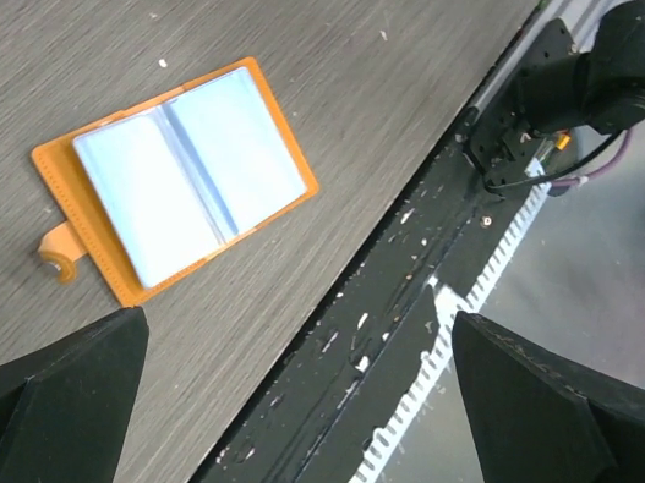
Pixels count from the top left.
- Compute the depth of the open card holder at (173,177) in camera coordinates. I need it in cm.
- roughly 31.6 centimeters
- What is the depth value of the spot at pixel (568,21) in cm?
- roughly 56.6 centimeters
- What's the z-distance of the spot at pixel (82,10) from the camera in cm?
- roughly 30.3 centimeters
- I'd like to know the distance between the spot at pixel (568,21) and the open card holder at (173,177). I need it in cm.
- roughly 47.1 centimeters
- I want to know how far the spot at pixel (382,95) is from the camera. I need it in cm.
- roughly 42.6 centimeters
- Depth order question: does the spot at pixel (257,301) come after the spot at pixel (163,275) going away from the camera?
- yes
